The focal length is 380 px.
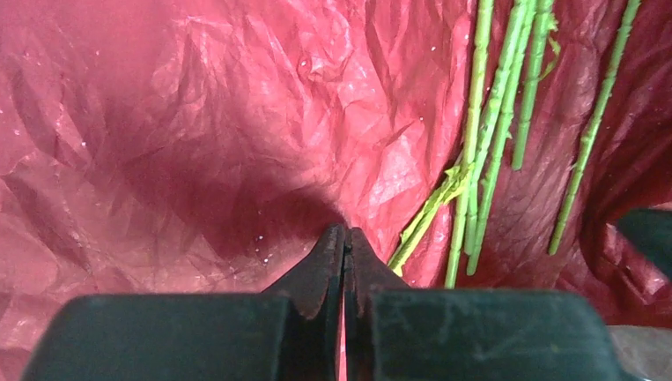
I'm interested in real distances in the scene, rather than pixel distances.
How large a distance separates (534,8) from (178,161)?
14.9 centimetres

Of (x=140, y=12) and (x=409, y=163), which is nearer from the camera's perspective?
(x=140, y=12)

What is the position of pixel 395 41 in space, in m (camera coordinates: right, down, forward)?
(0.020, -0.051, 0.129)

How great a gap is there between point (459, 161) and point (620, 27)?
11.4 cm

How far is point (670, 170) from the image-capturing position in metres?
0.22

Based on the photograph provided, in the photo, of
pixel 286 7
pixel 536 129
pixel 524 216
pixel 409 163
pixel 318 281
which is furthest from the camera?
pixel 524 216

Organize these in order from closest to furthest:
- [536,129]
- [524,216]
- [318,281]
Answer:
[318,281] < [536,129] < [524,216]

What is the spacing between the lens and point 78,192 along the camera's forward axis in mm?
100

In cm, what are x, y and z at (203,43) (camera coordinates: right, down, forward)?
(-3.5, -3.9, 10.0)

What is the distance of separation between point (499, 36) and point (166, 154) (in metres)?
0.13

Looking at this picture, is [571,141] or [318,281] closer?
[318,281]

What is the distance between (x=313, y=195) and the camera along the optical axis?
13.7 centimetres

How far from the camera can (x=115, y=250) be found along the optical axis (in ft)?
0.36

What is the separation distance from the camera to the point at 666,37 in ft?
0.64

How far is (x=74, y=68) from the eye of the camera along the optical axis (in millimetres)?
88

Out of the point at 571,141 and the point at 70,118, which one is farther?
the point at 571,141

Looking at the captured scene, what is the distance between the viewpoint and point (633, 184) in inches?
9.18

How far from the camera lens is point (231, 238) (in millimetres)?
128

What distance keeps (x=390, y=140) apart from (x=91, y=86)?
9.6cm

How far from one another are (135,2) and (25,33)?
0.02 metres

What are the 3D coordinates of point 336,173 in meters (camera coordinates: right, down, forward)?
(0.000, -0.006, 0.138)

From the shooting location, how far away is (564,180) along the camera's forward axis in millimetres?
225

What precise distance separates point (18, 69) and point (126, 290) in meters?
0.07
